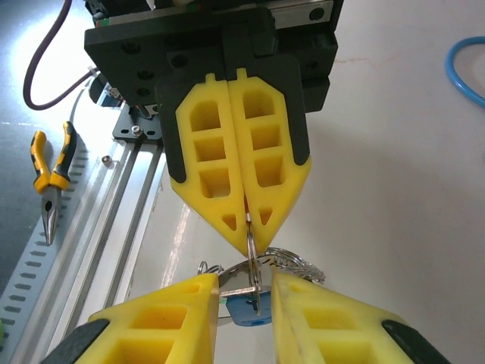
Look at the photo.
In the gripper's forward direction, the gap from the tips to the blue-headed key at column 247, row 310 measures 0.6 in.
